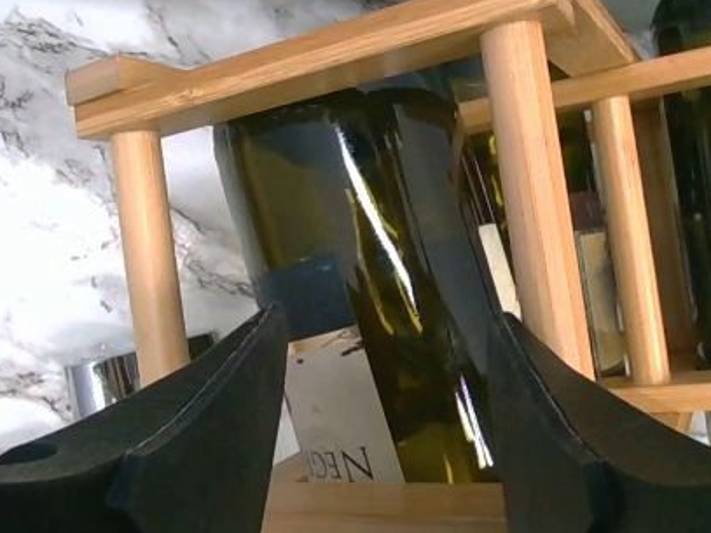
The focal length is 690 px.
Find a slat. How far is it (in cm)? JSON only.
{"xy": [437, 28], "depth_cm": 13.6}
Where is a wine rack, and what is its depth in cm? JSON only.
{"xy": [514, 2], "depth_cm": 13.0}
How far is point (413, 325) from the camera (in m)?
0.160
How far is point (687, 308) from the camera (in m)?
0.260
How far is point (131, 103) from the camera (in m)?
0.169
